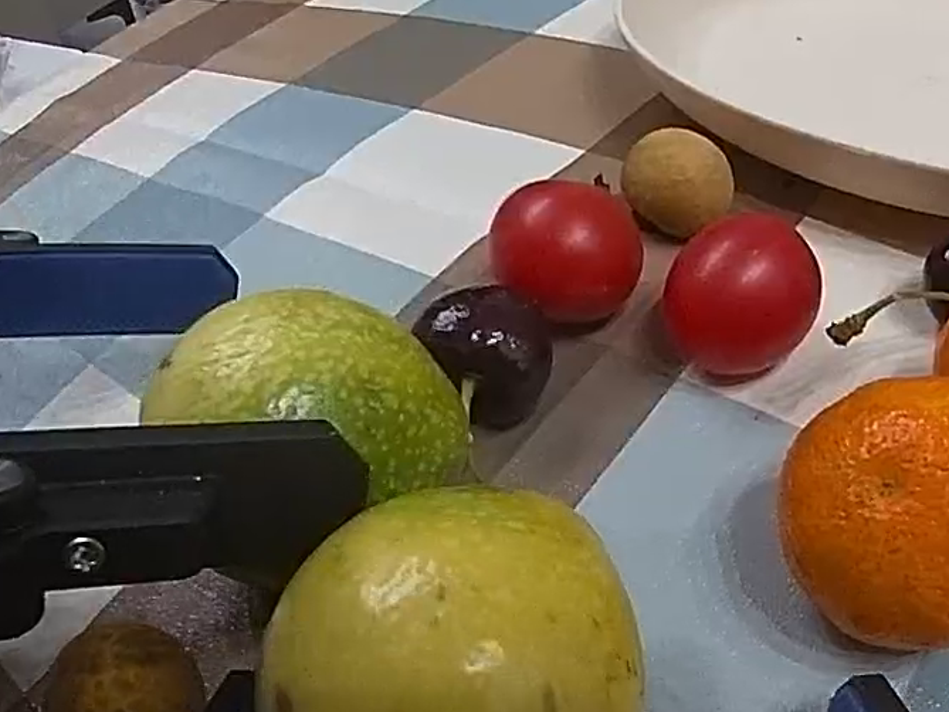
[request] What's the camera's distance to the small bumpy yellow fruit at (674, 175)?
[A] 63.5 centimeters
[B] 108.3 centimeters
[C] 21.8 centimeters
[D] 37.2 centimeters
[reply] [C]
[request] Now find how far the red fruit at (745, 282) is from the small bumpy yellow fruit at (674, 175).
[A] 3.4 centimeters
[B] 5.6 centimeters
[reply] [B]
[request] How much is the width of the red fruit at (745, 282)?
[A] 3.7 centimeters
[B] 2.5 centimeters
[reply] [A]
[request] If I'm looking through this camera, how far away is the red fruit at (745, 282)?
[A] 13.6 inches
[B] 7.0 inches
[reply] [B]
